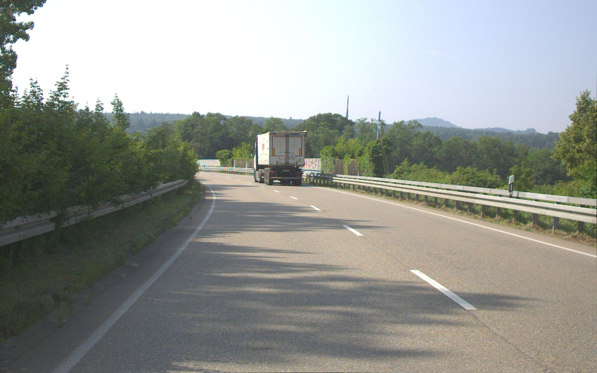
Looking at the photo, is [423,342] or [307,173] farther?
[307,173]

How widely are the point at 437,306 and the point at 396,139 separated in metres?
67.0

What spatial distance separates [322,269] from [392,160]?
62923 millimetres

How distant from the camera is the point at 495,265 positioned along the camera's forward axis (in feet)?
54.9

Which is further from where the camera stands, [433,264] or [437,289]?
[433,264]

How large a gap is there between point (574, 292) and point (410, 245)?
24.2ft

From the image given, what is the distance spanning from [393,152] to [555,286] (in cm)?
6242

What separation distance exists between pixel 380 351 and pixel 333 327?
121 centimetres

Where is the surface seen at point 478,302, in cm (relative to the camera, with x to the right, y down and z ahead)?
(204, 134, 1199)

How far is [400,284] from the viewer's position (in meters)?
13.8

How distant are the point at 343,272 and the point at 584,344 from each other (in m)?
6.32

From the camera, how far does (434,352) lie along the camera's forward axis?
345 inches

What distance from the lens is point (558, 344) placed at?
920 centimetres

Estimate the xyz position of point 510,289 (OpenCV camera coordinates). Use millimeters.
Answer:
(2675, 1333, 13333)

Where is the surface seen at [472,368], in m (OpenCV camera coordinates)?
(1.32, 1.39, 8.02)

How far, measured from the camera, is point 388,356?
8.64 meters

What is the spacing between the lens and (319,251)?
61.6 feet

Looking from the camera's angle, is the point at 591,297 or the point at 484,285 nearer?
the point at 591,297

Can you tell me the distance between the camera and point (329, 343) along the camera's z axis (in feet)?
30.2

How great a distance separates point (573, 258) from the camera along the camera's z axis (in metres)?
18.2

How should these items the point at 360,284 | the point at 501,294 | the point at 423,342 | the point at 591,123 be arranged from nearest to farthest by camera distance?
the point at 423,342 → the point at 501,294 → the point at 360,284 → the point at 591,123

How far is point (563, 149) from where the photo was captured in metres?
59.6

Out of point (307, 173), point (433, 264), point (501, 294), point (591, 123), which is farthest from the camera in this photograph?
point (307, 173)
